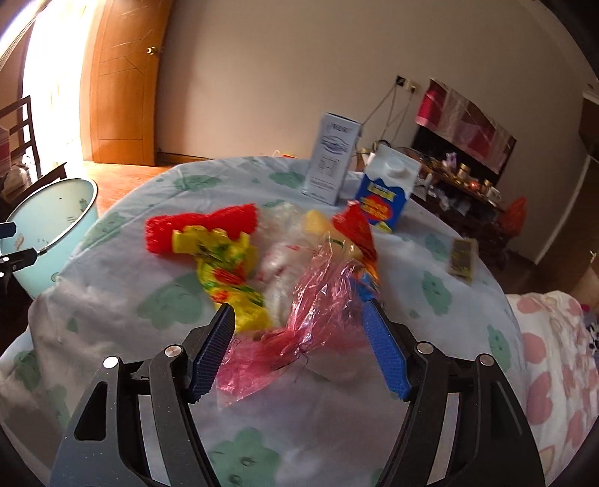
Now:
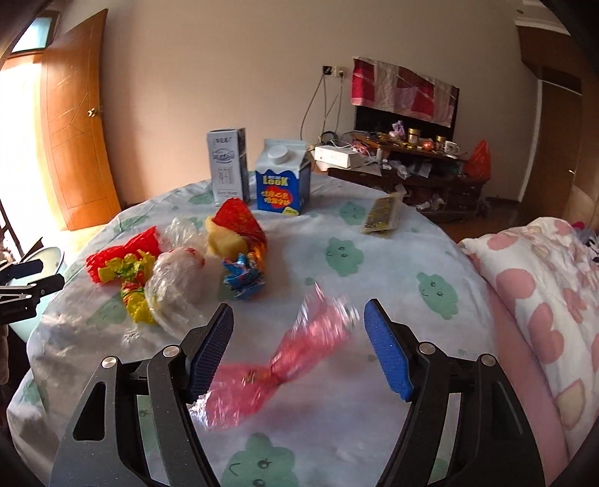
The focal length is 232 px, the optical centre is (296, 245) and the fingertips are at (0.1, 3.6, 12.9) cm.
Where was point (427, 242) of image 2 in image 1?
[493, 297]
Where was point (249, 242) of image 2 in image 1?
[364, 257]
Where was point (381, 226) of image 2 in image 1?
[466, 272]
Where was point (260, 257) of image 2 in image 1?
[377, 278]
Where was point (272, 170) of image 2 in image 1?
[383, 180]
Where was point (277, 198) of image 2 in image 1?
[375, 209]
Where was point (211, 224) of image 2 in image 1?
[326, 224]
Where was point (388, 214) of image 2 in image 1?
[470, 261]
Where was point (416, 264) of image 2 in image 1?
[487, 316]
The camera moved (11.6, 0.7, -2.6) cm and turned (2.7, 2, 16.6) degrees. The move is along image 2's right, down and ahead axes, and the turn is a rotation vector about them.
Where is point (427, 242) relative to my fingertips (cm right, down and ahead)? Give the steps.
Match in image 1: (493, 297)
Lens distortion: too large to triangulate
Depth ~ 27.7 cm
Right of the camera ~ 17.8 cm
Down from the camera ~ -0.4 cm
Offset = (right, down, depth) - fingertips = (17.8, -0.4, 27.7) - (0.1, 3.6, 12.9) = (17.7, -4.0, 14.8) cm
Is that point where the fingertips would close? no
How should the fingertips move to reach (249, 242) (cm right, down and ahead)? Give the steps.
Match in image 1: (364, 257)
Lens distortion: small
Corrected for the turn = (364, 257) rotated by (-2.7, -2, -16.6) degrees = (358, 249)
Disparity in x = 358 - 249 = 109 px
Pixels from centre = 358 - 296 = 62 px
Depth = (focal length * move right - pixels from centre * move ahead) / disparity = (232 * 11.6 - 62 * (-2.6)) / 109 = (2691.2 - (-161.2)) / 109 = 2852.4 / 109 = 26.2 cm
Right of the camera = (x - centre x) * depth / focal length = (249 - 296) * 26.2 / 232 = -5.3 cm
Down from the camera = (y - centre y) * depth / focal length = (242 - 245) * 26.2 / 232 = -0.3 cm
Offset = (right, down, depth) - fingertips = (-5.3, -0.3, 26.2) - (0.1, 3.6, 12.9) = (-5.4, -3.9, 13.3) cm
Is that point where the fingertips would close? no
